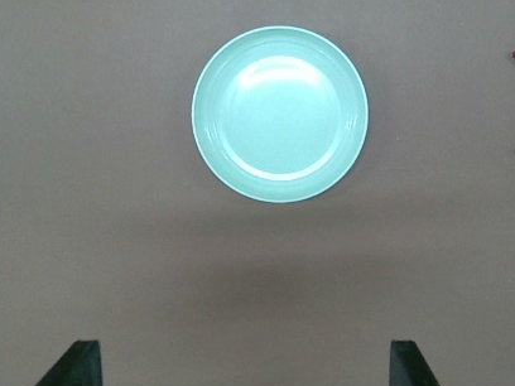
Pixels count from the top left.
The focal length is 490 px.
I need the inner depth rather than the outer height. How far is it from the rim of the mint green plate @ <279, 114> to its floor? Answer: 1.7 centimeters
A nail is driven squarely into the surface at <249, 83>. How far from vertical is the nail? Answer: 4 degrees
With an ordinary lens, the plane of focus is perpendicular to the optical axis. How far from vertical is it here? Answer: 79 degrees
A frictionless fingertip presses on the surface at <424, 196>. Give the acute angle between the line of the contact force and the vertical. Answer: 0 degrees
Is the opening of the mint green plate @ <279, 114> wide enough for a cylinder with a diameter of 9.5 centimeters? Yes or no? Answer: yes
